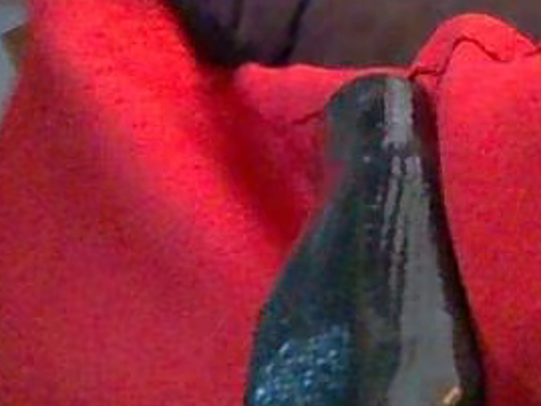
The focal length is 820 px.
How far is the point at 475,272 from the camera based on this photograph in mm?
60

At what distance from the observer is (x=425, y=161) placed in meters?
0.07

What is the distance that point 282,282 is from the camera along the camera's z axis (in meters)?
0.06

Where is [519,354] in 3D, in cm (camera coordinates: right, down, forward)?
(1.7, 1.0, 5.7)

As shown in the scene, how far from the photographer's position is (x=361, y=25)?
28.0 centimetres

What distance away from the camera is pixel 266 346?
6.2 centimetres

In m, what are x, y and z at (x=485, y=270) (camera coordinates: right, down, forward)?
(0.016, 0.005, 0.060)

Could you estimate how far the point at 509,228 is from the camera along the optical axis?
0.06 meters

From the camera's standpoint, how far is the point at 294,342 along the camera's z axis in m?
0.06

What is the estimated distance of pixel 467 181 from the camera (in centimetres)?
6.4

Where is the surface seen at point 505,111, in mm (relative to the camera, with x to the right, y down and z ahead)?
(20, -8, 67)

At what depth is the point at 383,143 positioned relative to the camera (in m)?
0.07
